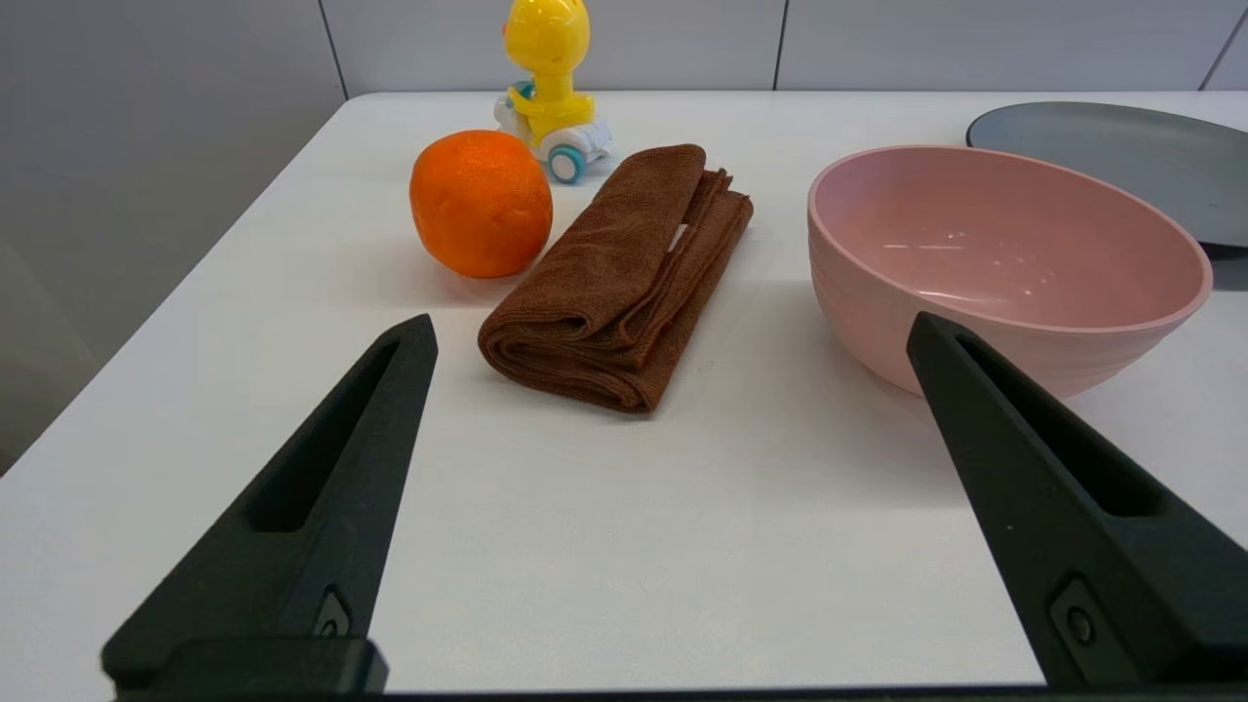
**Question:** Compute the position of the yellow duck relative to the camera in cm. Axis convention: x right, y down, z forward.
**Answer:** (-5.4, -18.3, 41.6)

